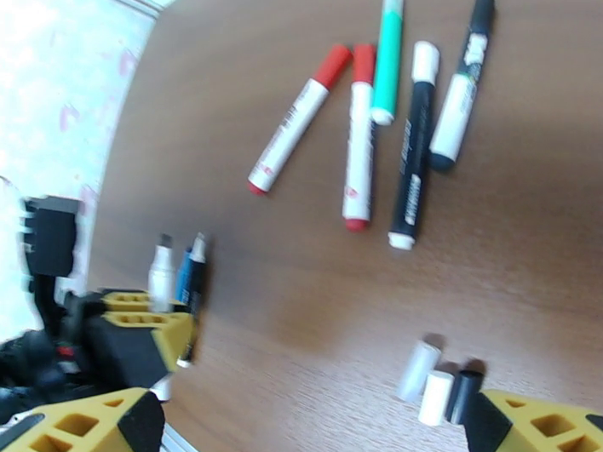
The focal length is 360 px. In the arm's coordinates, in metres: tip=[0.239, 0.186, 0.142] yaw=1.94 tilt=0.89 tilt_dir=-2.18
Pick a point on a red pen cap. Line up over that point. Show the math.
Red pen cap: pixel (328, 73)
Spot straight below the gripper: (454, 353)
Error right in the image ≈ -0.075 m
Error up in the image ≈ 0.211 m
Image right, in the arm's axes = (cos(yaw), sin(yaw)) = (cos(1.94), sin(1.94)) = (-0.361, 0.933)
Image up, in the arm's axes = (-sin(yaw), cos(yaw)) = (-0.933, -0.361)
Move = error right × image right + error up × image up = -0.075 × (-0.361, 0.933) + 0.211 × (-0.933, -0.361) = (-0.170, -0.146) m
New position = tip + move = (0.239, 0.186) + (-0.170, -0.146) = (0.069, 0.040) m
Length of the move = √((-0.170)² + (-0.146)²) = 0.224 m
Lined up already (within 0.02 m)? 0.224 ≥ 0.02, so no
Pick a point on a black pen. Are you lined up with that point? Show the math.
Black pen: pixel (425, 55)
Spot straight below the gripper: (454, 353)
Error right in the image ≈ 0.007 m (measured in the arm's xy plane; from this camera angle, the point appears left of the landing spot)
Error up in the image ≈ 0.196 m
Image right, in the arm's axes = (cos(yaw), sin(yaw)) = (cos(1.94), sin(1.94)) = (-0.361, 0.933)
Image up, in the arm's axes = (-sin(yaw), cos(yaw)) = (-0.933, -0.361)
Move = error right × image right + error up × image up = 0.007 × (-0.361, 0.933) + 0.196 × (-0.933, -0.361) = (-0.185, -0.064) m
New position = tip + move = (0.239, 0.186) + (-0.185, -0.064) = (0.054, 0.122) m
Length of the move = √((-0.185)² + (-0.064)²) = 0.196 m
Lined up (within 0.02 m)? 0.196 ≥ 0.02, so no
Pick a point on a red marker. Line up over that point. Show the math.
Red marker: pixel (358, 158)
Spot straight below the gripper: (454, 353)
Error right in the image ≈ -0.052 m
Error up in the image ≈ 0.128 m
Image right, in the arm's axes = (cos(yaw), sin(yaw)) = (cos(1.94), sin(1.94)) = (-0.361, 0.933)
Image up, in the arm's axes = (-sin(yaw), cos(yaw)) = (-0.933, -0.361)
Move = error right × image right + error up × image up = -0.052 × (-0.361, 0.933) + 0.128 × (-0.933, -0.361) = (-0.101, -0.095) m
New position = tip + move = (0.239, 0.186) + (-0.101, -0.095) = (0.138, 0.091) m
Length of the move = √((-0.101)² + (-0.095)²) = 0.139 m
Lined up already (within 0.02 m)? 0.139 ≥ 0.02, so no
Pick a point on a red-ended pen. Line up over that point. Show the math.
Red-ended pen: pixel (312, 97)
Spot straight below the gripper: (454, 353)
Error right in the image ≈ -0.091 m
Error up in the image ≈ 0.194 m
Image right, in the arm's axes = (cos(yaw), sin(yaw)) = (cos(1.94), sin(1.94)) = (-0.361, 0.933)
Image up, in the arm's axes = (-sin(yaw), cos(yaw)) = (-0.933, -0.361)
Move = error right × image right + error up × image up = -0.091 × (-0.361, 0.933) + 0.194 × (-0.933, -0.361) = (-0.148, -0.155) m
New position = tip + move = (0.239, 0.186) + (-0.148, -0.155) = (0.091, 0.031) m
Length of the move = √((-0.148)² + (-0.155)²) = 0.214 m
Lined up already (within 0.02 m)? 0.214 ≥ 0.02, so no
